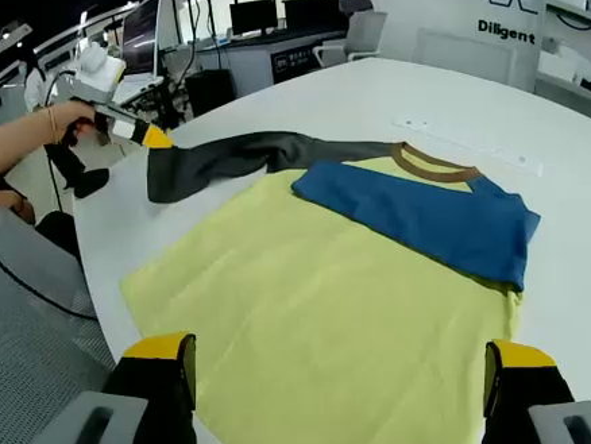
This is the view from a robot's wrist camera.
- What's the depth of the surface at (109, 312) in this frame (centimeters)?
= 26.3
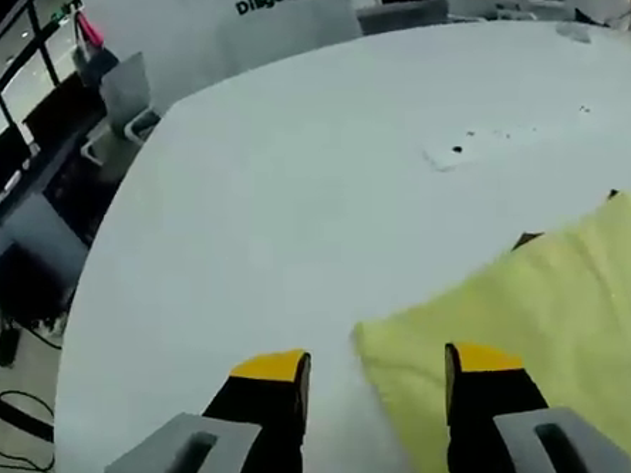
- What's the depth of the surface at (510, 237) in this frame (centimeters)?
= 18.6
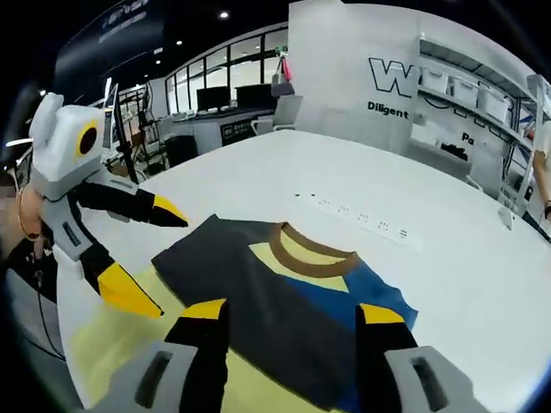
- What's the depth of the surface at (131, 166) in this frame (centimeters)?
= 63.6
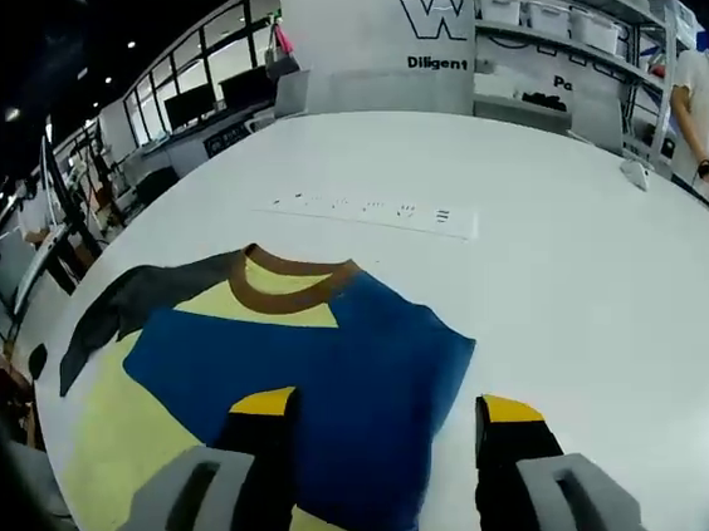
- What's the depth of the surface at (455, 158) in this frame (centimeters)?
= 40.6
